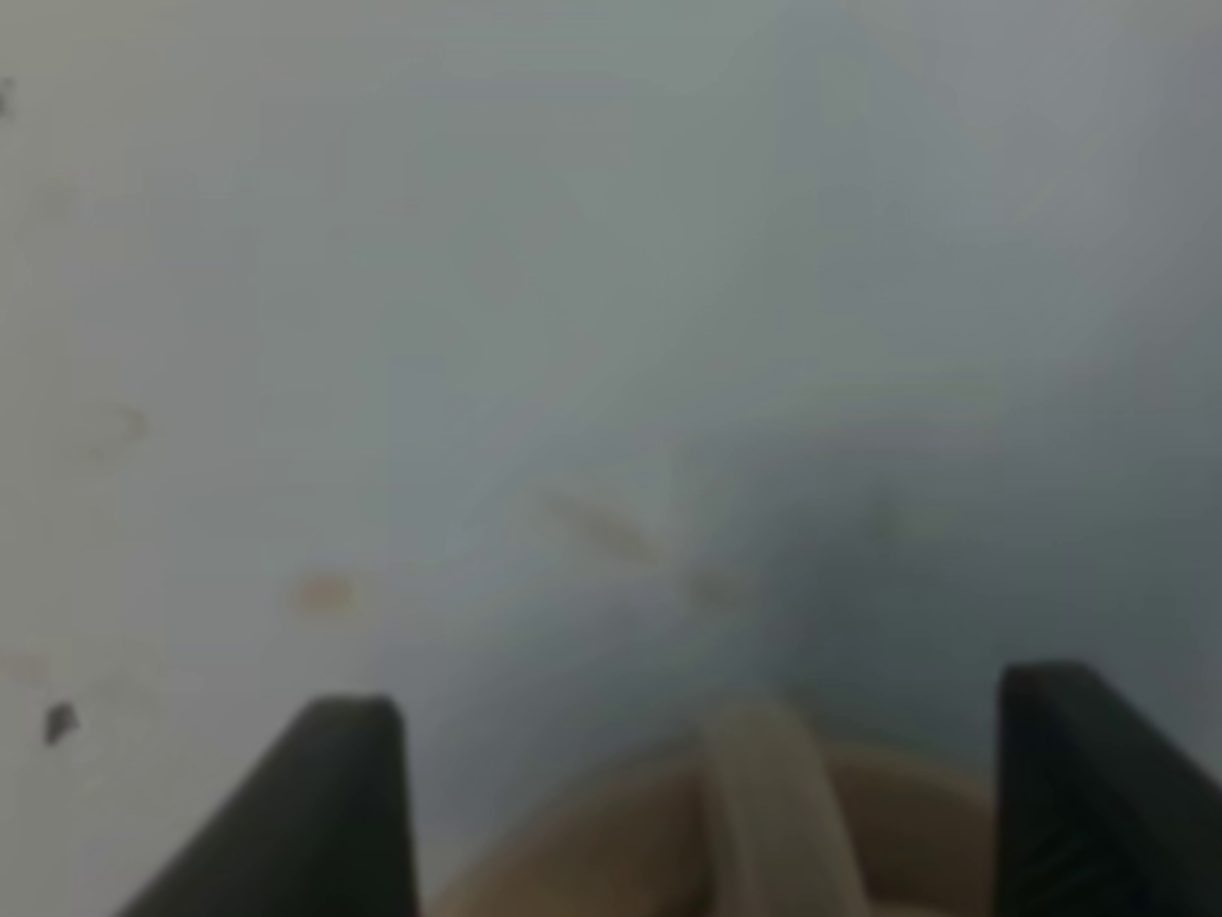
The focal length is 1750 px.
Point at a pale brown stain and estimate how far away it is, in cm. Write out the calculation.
Pixel: (594, 528)
Endpoints: (550, 513), (663, 551)
Apparent size = sqrt((663 - 550)**2 + (551 - 513)**2) = 119 px
Physical size ~ 1.4 cm
Distance from the camera = focal length * physical size / apparent size = 1750 * 1.4 / 119 = 20.6 cm
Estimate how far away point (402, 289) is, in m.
0.199
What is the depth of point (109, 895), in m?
0.205
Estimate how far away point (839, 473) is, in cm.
21.1
